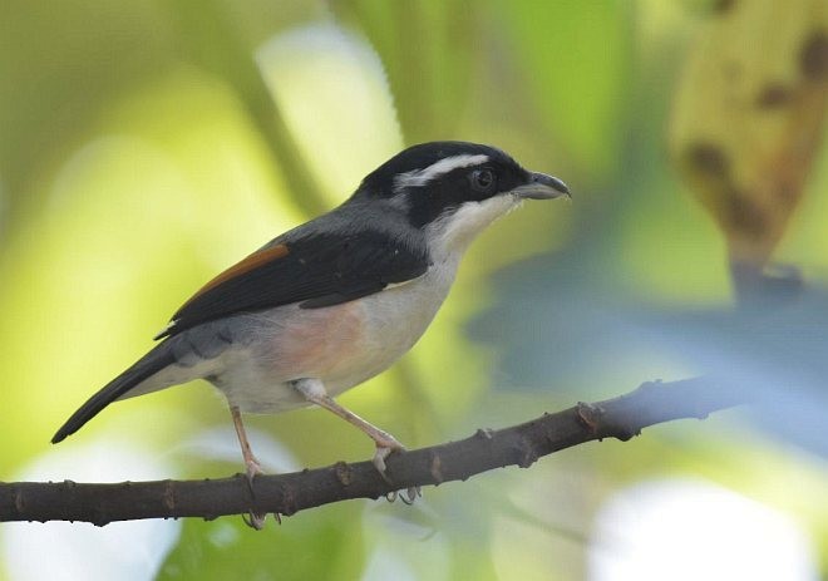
the bird @ 334,293 distance to camera = 41.7cm
point 530,54 observed depth = 25.5cm
camera proximity point 614,165 vs point 818,461 = point 818,461
point 461,54 depth from viewpoint = 27.7cm
dist the bird @ 334,293 to point 461,54 = 14.9cm
